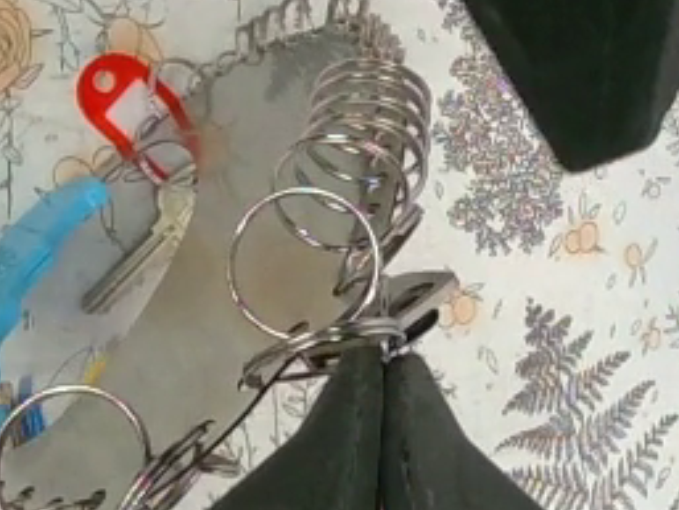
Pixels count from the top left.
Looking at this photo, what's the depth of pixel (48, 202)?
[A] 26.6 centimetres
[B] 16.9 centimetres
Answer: [A] 26.6 centimetres
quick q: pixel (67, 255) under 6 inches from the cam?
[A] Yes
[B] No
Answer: [B] No
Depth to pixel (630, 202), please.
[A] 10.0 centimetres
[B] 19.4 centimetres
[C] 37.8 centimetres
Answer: [C] 37.8 centimetres
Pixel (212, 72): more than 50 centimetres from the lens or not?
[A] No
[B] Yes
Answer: [A] No
